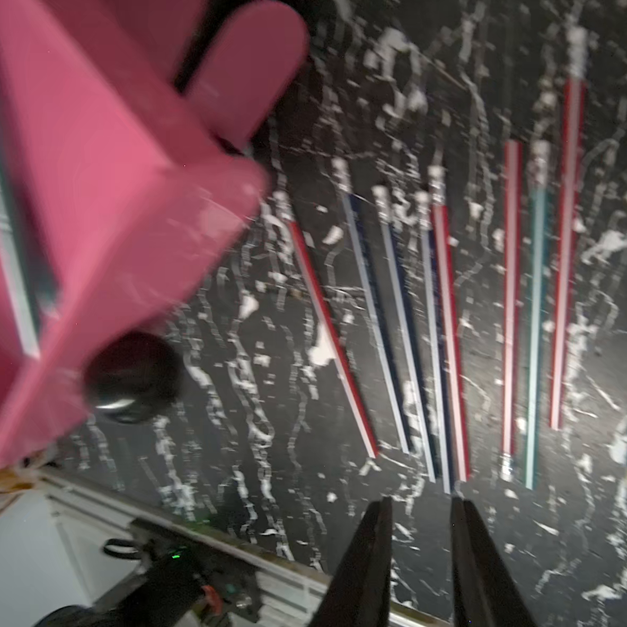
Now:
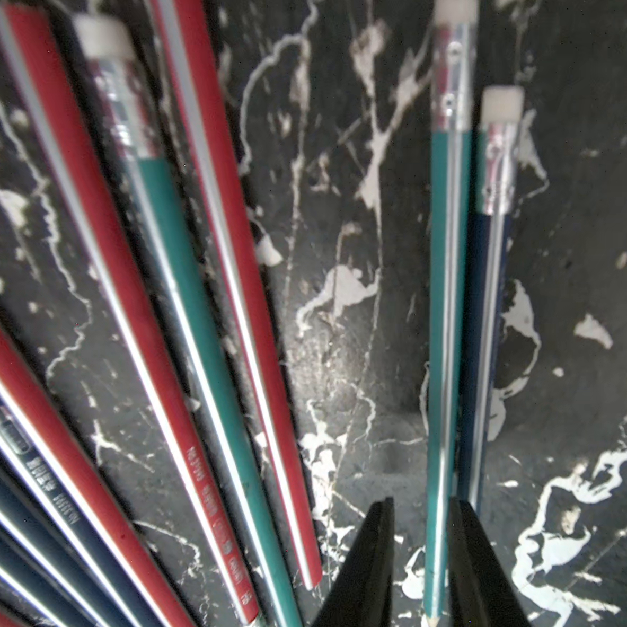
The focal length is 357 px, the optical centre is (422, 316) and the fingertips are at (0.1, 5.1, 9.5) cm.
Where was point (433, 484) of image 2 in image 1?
out of view
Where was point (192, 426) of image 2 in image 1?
[515, 315]
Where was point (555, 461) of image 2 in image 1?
out of view
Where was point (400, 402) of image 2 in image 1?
out of view
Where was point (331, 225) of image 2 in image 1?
[610, 212]
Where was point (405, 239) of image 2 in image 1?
out of view
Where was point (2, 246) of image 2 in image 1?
[463, 225]
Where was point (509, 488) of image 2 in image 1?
out of view
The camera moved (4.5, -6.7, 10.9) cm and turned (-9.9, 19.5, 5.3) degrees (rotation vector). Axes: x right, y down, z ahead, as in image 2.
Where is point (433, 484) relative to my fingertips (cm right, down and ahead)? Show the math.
In image 1: out of view, so can't triangulate
Depth ≈ 10.1 cm
Right of the camera ≈ 0.3 cm
Down from the camera ≈ 4.4 cm
From the fingertips = (right, down, depth) - fingertips = (0.3, 4.4, 10.1) - (0.1, 5.1, 9.5) = (0.2, -0.7, 0.6) cm
If I closed now, would that point be between the fingertips? maybe
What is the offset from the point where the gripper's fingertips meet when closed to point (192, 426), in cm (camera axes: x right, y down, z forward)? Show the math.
In image 1: (515, 315)
Lens distortion: small
With the camera's turn undone = (515, 315) rotated by (9.9, -19.5, -5.3) degrees = (388, 250)
Parallax in x = 388 - 192 = 196 px
Pixels from centre = 388 - 422 = -34 px
Depth = (focal length × move right - pixels from centre × move ahead) / parallax = (357 × 4.5 - (-34) × 10.9) / 196 = (1606.5 - (-370.6)) / 196 = 1977.1 / 196 = 10.1 cm
Right of the camera ≈ -6.5 cm
Down from the camera ≈ 2.9 cm
From the fingertips = (right, down, depth) - fingertips = (-6.5, 2.9, 10.1) - (0.1, 5.1, 9.5) = (-6.6, -2.2, 0.6) cm
If I closed now, would that point be between the fingertips? no
